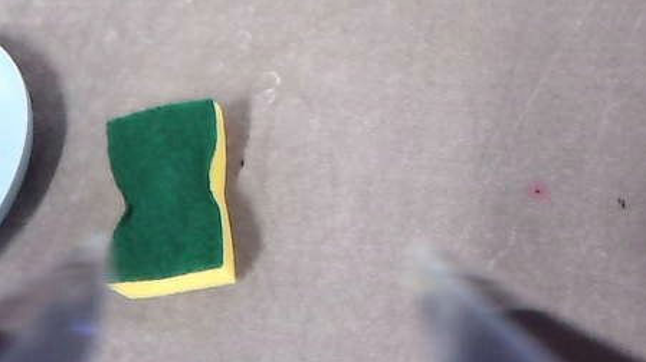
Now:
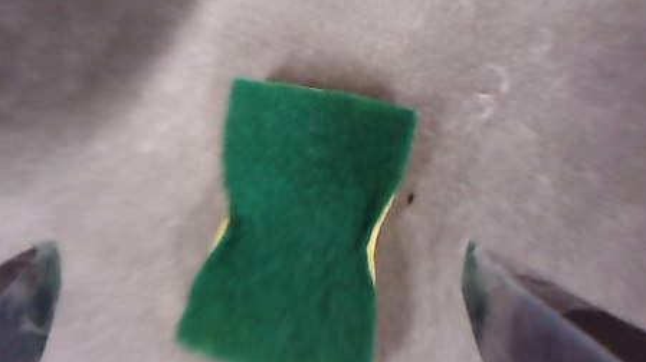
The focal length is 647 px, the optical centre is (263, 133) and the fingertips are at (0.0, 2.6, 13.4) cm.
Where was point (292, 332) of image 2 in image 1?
[168, 242]
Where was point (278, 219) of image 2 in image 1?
[149, 186]
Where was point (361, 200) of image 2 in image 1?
[193, 156]
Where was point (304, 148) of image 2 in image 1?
[153, 140]
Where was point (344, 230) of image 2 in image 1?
[187, 176]
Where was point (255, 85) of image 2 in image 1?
[119, 120]
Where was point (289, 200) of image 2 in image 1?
[152, 173]
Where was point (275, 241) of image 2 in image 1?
[150, 198]
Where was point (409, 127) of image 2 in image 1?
[211, 108]
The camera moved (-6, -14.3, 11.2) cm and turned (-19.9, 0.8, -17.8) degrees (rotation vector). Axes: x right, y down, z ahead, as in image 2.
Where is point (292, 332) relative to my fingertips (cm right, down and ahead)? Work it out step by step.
Same point in image 1: (168, 242)
Lens distortion: small
With the camera's turn undone = (168, 242) rotated by (19.9, -0.8, 17.8) degrees = (164, -18)
Shift in y = -18 - 332 = -350 px
Pixels from centre = -18 - 133 = -151 px
Depth = (focal length * move down - pixels from centre * move ahead) / shift = (647 * (-14.3) - (-151) * 11.2) / (-350) = (-9252.1 - (-1691.2)) / (-350) = -7560.9 / (-350) = 21.6 cm
Right of the camera = (x - centre x) * depth / focal length = (292 - 263) * 21.6 / 647 = 1.0 cm
Down from the camera = (y - centre y) * depth / focal length = (332 - 133) * 21.6 / 647 = 6.6 cm
From the fingertips = (right, down, depth) - fingertips = (1.0, 6.6, 21.6) - (0.0, 2.6, 13.4) = (1.0, 4.0, 8.2) cm
Between the fingers? no
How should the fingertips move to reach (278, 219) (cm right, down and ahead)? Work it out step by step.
Same point in image 1: (149, 186)
Lens distortion: small
With the camera's turn undone = (149, 186) rotated by (19.9, -0.8, 17.8) degrees = (159, -81)
Shift in y = -81 - 219 = -300 px
Pixels from centre = -81 - 133 = -214 px
Depth = (focal length * move down - pixels from centre * move ahead) / shift = (647 * (-14.3) - (-214) * 11.2) / (-300) = (-9252.1 - (-2396.8)) / (-300) = -6855.3 / (-300) = 22.9 cm
Right of the camera = (x - centre x) * depth / focal length = (278 - 263) * 22.9 / 647 = 0.5 cm
Down from the camera = (y - centre y) * depth / focal length = (219 - 133) * 22.9 / 647 = 3.0 cm
From the fingertips = (right, down, depth) - fingertips = (0.5, 3.0, 22.9) - (0.0, 2.6, 13.4) = (0.5, 0.4, 9.5) cm
Between the fingers? no
